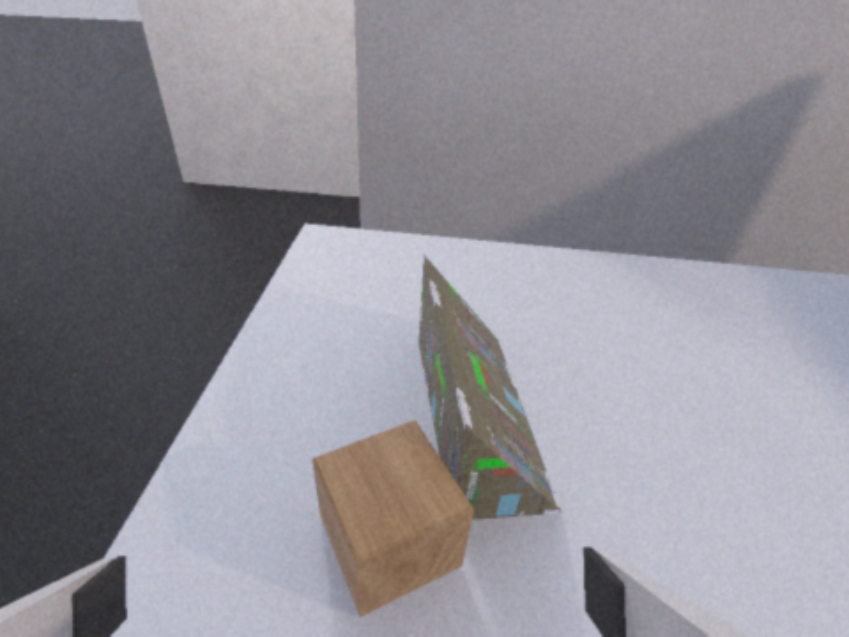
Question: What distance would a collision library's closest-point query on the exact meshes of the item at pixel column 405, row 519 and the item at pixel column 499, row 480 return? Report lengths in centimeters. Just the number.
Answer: 0.8

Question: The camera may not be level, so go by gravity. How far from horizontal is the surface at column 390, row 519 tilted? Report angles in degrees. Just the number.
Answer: 0

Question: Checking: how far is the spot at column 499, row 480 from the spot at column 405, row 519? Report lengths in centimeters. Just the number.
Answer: 5.8

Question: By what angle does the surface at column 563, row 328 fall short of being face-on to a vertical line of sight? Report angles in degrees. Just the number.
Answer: 0

